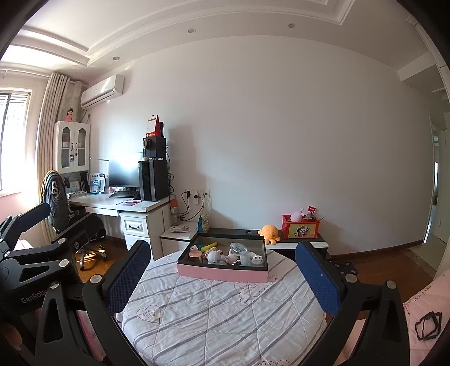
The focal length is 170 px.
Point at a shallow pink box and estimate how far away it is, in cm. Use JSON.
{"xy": [222, 273], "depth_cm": 47.9}
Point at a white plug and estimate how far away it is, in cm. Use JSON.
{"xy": [257, 258], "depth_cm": 51.1}
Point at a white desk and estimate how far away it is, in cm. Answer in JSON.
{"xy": [118, 204], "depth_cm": 135.1}
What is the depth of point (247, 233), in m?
1.532
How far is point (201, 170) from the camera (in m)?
1.694
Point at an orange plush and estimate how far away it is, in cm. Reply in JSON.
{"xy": [269, 232], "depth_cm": 136.8}
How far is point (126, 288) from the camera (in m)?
0.075
